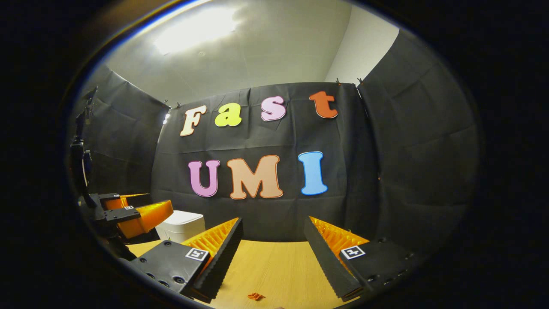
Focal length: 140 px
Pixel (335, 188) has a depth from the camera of 77.6 cm.
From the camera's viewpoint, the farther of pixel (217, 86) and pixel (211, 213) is pixel (217, 86).
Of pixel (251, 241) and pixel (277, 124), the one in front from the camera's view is pixel (251, 241).
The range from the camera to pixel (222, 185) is 90.0 cm.
